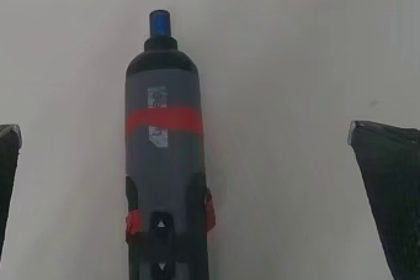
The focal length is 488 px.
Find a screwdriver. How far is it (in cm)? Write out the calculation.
Position in the image: (166, 204)
Endpoints: (127, 200), (212, 199)
Size in pixels = √((212 − 127)² + (200 − 199)²) = 85 px
Actual size ≈ 3.0 cm
Distance = focal length × actual size / size in pixels = 488 × 3.0 / 85 = 17.2 cm
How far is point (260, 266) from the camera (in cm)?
17.0
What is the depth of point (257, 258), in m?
0.172
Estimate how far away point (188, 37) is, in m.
0.215
